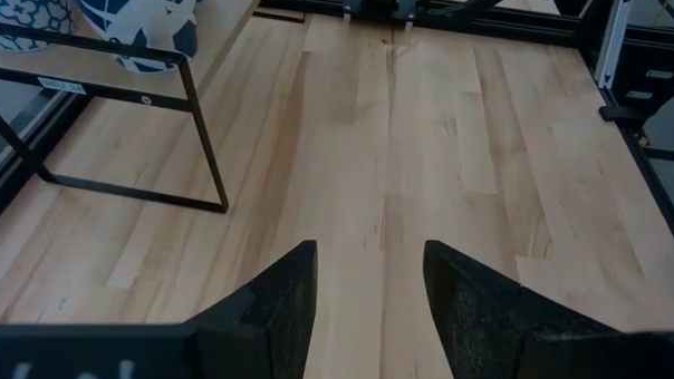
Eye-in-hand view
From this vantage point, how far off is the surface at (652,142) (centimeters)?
Maybe 175.2 cm.
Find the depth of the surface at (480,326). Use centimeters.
Close to 7.1 cm.
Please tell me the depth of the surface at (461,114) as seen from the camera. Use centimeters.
Roughly 50.6 cm from the viewpoint.
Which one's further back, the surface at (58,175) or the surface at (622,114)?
I think the surface at (622,114).
